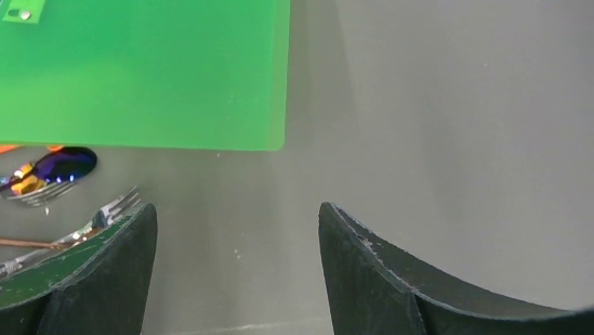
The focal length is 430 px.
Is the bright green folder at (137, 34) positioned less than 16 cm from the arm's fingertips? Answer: No.
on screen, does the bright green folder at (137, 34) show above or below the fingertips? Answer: Above.
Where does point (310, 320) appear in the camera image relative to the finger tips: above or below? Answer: Below.
